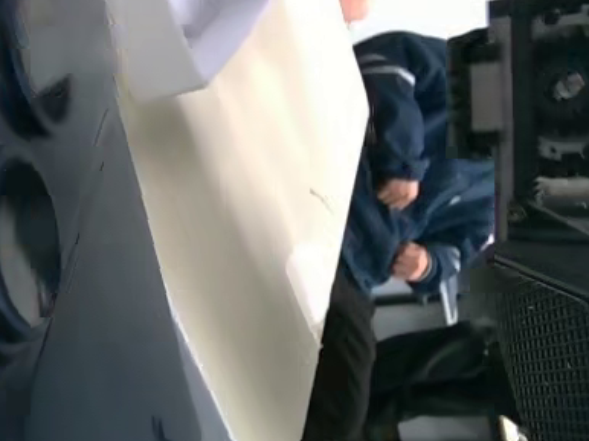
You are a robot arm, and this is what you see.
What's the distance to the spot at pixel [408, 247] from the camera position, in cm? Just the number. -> 118.5
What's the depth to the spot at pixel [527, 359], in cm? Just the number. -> 8.8
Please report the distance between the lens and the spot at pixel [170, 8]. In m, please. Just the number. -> 0.188
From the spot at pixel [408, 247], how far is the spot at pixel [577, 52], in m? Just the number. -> 1.030
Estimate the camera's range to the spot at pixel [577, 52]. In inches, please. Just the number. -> 6.7
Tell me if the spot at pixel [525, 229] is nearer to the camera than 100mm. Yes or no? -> No
